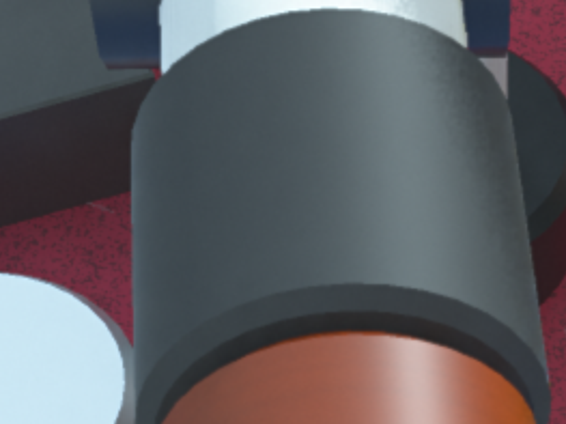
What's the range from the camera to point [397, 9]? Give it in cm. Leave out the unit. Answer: 47
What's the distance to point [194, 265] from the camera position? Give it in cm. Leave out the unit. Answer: 43
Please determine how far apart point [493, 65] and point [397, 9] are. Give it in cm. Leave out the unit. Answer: 20
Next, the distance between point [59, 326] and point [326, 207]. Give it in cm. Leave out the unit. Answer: 24
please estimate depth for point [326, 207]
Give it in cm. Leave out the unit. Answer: 43
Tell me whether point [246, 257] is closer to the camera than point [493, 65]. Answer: yes
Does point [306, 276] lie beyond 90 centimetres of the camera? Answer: no
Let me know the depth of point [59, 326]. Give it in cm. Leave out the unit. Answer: 66
